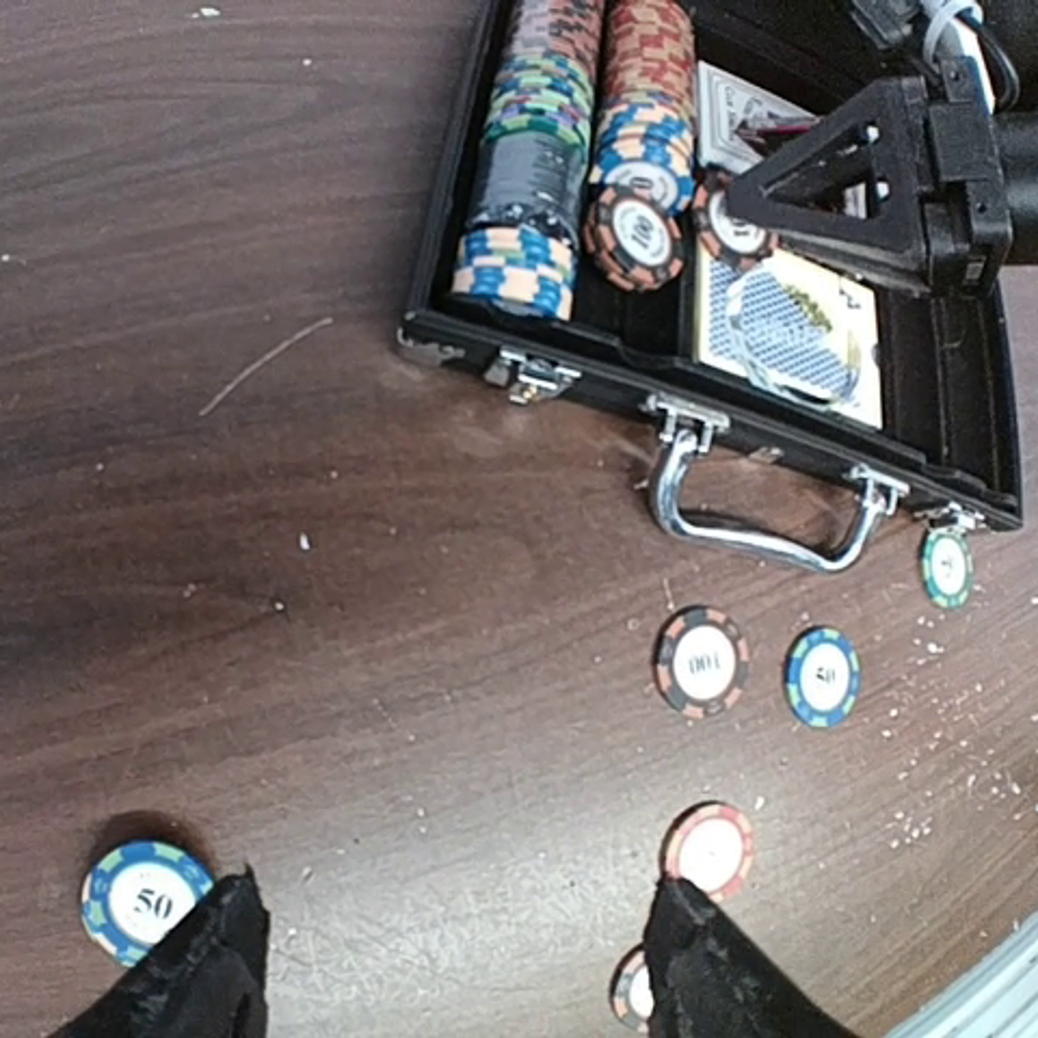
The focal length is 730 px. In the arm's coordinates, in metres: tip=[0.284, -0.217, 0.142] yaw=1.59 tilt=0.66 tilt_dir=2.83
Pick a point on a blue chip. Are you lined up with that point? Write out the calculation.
Blue chip: at (143, 885)
Going straight down, the gripper lands at: (353, 785)
Offset right in the picture ≈ -0.065 m
Offset up in the picture ≈ -0.031 m
Picture right, in the arm's axes = (cos(yaw), sin(yaw)) = (cos(1.59), sin(1.59)) = (-0.019, 1.000)
Picture up, in the arm's axes = (-sin(yaw), cos(yaw)) = (-1.000, -0.019)
Move = offset right × picture right + offset up × picture up = -0.065 × (-0.019, 1.000) + (-0.031) × (-1.000, -0.019) = (0.032, -0.064) m
New position = tip + move = (0.284, -0.217) + (0.032, -0.064) = (0.316, -0.281) m
Distance to move = √(0.032² + (-0.064)²) = 0.072 m
Lined up (within 0.02 m)? 0.072 ≥ 0.02, so no
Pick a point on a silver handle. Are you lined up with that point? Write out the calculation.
Silver handle: at (885, 491)
Going straight down, the gripper lands at: (353, 785)
Offset right in the picture ≈ 0.204 m
Offset up in the picture ≈ 0.104 m
Picture right, in the arm's axes = (cos(yaw), sin(yaw)) = (cos(1.59), sin(1.59)) = (-0.019, 1.000)
Picture up, in the arm's axes = (-sin(yaw), cos(yaw)) = (-1.000, -0.019)
Move = offset right × picture right + offset up × picture up = 0.204 × (-0.019, 1.000) + 0.104 × (-1.000, -0.019) = (-0.108, 0.202) m
New position = tip + move = (0.284, -0.217) + (-0.108, 0.202) = (0.176, -0.015) m
Distance to move = √((-0.108)² + 0.202²) = 0.229 m
Lined up (within 0.02 m)? 0.229 ≥ 0.02, so no
